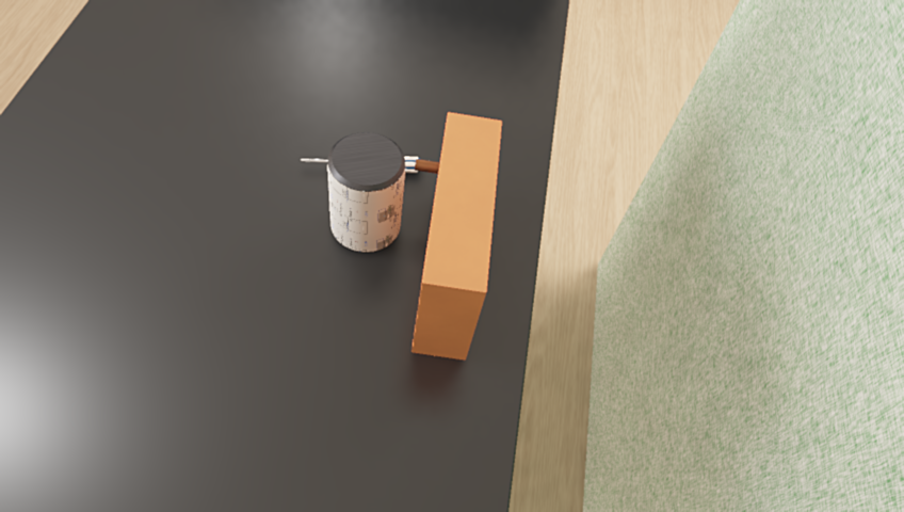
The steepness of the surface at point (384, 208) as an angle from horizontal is 90°.
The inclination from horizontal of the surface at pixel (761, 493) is 90°.
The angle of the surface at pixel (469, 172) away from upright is 90°.
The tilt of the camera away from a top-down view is 34°.
